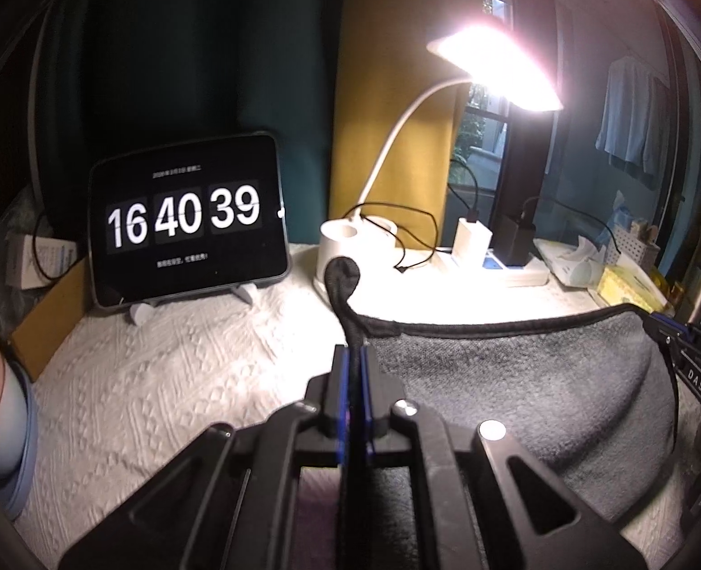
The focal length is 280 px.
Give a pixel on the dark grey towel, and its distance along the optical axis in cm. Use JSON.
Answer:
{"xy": [511, 381], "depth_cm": 11.0}

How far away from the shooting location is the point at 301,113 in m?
0.282

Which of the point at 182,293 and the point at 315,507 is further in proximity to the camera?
the point at 182,293

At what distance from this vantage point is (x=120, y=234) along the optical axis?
0.749 feet

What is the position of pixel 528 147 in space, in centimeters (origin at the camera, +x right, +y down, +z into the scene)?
(32.8, -25.5, 38.8)

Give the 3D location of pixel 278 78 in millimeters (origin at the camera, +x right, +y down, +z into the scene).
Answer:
(-84, -238, 246)

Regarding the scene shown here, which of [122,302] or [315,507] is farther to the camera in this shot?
[122,302]

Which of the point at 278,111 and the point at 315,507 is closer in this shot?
the point at 315,507

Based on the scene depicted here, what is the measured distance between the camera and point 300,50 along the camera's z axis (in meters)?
0.225

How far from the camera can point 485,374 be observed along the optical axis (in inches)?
4.43

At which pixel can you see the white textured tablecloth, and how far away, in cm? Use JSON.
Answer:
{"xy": [173, 354], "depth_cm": 21.2}

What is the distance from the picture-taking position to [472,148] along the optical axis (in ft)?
7.687

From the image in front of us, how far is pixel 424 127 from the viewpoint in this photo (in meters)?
0.264

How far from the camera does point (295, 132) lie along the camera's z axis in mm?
297

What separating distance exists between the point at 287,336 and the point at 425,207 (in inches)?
9.07

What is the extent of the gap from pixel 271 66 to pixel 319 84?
0.062 metres

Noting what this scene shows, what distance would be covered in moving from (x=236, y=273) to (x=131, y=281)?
0.425ft

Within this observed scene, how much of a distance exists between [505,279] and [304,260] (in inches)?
10.93

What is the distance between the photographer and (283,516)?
0.126 feet
